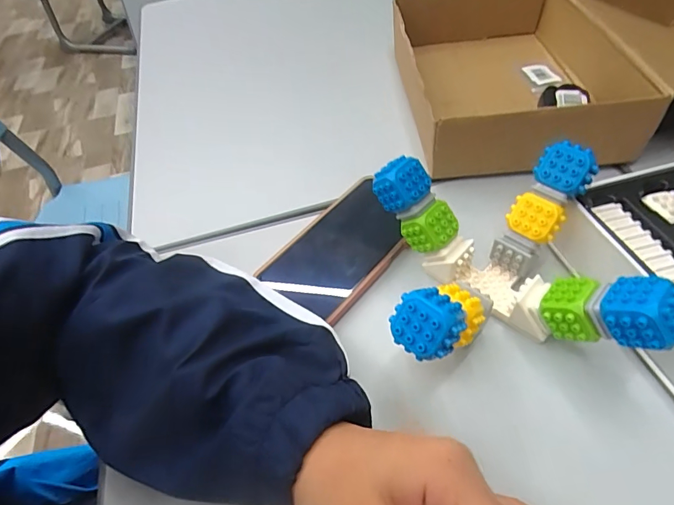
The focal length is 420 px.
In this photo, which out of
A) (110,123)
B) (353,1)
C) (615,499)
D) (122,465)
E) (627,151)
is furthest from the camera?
(110,123)

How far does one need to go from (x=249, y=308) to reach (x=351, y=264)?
0.363 feet

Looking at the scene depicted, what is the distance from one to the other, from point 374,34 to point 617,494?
1057mm

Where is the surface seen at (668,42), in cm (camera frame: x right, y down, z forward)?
(47.6, -30.3, 60.8)

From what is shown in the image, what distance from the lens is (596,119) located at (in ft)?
1.229

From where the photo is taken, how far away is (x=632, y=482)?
0.893 feet

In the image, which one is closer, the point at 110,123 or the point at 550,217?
the point at 550,217

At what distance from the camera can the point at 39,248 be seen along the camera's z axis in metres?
0.268

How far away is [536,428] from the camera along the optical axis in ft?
0.962

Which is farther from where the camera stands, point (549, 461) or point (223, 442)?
point (549, 461)

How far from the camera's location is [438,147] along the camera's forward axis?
39.7 cm

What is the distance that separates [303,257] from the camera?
364 millimetres

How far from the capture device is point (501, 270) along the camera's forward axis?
1.119ft

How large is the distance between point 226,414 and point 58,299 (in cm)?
13.3

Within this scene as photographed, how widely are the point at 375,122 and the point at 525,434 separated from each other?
80.2cm

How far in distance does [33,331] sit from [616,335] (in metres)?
0.340

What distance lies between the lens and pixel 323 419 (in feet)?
0.678

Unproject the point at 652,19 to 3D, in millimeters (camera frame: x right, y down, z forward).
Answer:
(436, -323, 585)

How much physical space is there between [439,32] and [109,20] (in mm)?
2442

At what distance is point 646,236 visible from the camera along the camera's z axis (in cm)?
30.2

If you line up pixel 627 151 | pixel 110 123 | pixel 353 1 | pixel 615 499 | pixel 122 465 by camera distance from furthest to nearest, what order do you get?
1. pixel 110 123
2. pixel 353 1
3. pixel 627 151
4. pixel 615 499
5. pixel 122 465

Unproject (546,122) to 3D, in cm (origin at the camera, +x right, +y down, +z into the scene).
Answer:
(18.9, -11.7, 38.0)

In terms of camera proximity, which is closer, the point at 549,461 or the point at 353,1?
the point at 549,461
